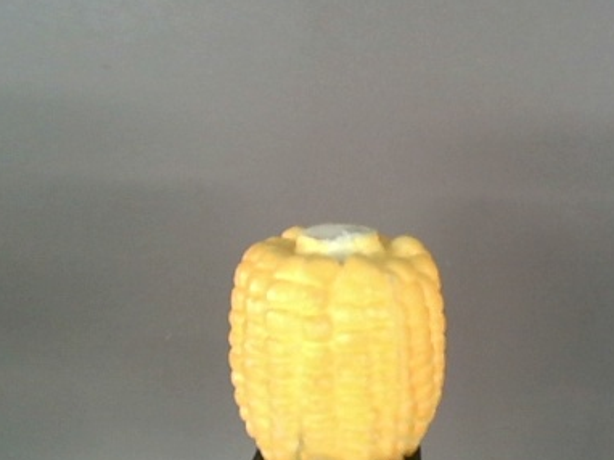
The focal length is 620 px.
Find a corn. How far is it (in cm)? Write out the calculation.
Position in the image: (338, 306)
Endpoints: (248, 431), (425, 431)
Size in pixels = 425 − 248 = 177 px
True size ≈ 3.9 cm
Depth = focal length × true size ÷ size in pixels = 620 × 3.9 ÷ 177 = 13.7 cm
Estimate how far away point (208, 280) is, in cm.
33.4
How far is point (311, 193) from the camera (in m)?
0.316
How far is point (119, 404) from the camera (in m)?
0.361
